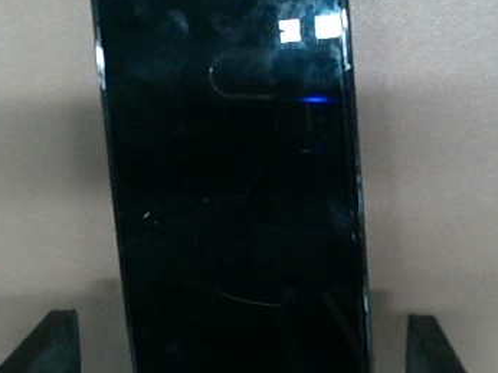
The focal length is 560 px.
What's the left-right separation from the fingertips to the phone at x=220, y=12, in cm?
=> left: 0.5
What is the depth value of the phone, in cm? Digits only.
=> 13.8
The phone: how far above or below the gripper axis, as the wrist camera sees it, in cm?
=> up: 8.9
